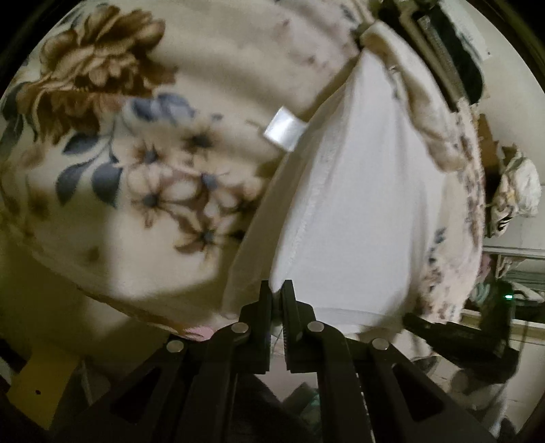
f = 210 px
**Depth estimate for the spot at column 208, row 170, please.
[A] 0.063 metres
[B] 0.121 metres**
B

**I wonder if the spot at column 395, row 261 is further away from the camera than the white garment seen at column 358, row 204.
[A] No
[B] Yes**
B

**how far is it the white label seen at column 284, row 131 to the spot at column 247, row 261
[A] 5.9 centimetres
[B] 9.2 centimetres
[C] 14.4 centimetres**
B

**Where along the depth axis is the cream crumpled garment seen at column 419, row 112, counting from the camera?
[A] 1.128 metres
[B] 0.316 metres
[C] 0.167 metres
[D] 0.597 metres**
C

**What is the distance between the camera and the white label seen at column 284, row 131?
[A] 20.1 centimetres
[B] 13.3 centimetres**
B

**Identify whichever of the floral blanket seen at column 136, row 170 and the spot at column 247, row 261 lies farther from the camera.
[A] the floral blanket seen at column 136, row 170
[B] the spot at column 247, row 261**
B

